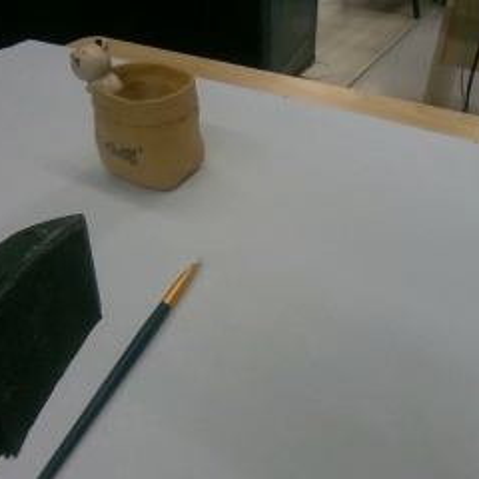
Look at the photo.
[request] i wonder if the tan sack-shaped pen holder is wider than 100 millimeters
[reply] No
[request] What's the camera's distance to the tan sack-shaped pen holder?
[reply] 316 millimeters
